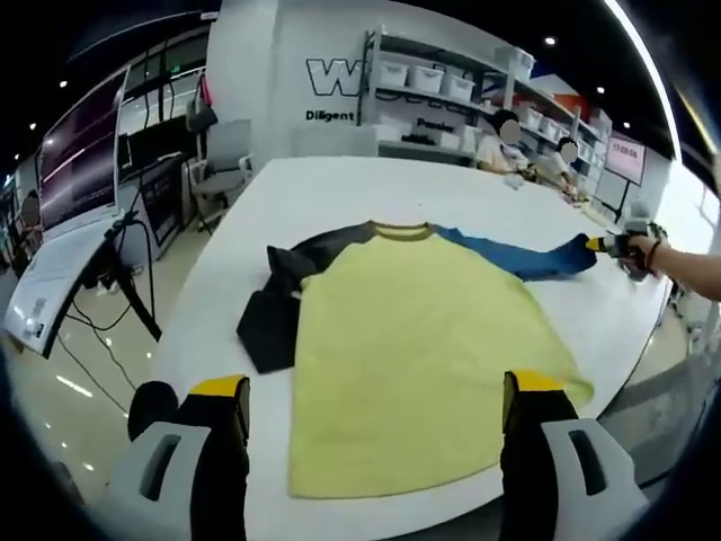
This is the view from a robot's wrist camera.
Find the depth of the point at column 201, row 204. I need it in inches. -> about 75.5 inches
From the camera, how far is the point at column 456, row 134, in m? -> about 2.252 meters
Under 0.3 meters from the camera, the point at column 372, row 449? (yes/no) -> yes
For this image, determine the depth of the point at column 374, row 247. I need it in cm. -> about 39.3 centimeters
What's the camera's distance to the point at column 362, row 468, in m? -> about 0.145 meters
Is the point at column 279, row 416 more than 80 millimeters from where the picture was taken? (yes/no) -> yes
